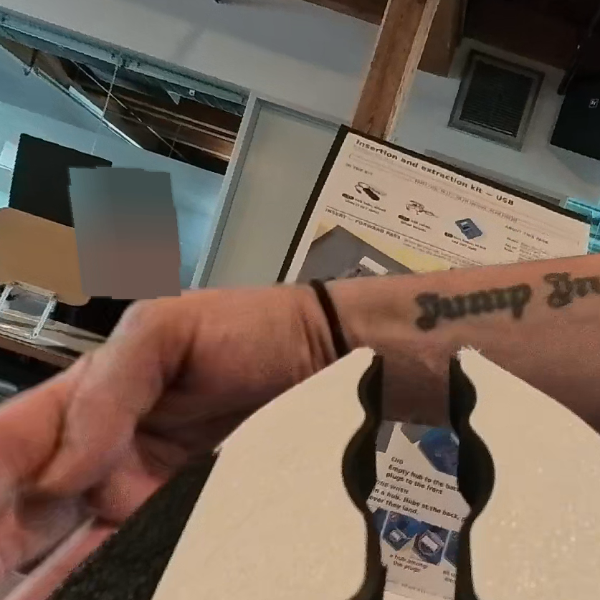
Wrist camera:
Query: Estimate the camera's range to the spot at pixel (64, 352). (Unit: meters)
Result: Approximately 1.95m.
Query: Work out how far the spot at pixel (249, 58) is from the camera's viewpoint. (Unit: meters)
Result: Approximately 4.30m.
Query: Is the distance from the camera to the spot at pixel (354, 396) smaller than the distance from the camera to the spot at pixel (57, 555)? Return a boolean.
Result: True
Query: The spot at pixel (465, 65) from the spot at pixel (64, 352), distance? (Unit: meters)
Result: Approximately 3.22m.
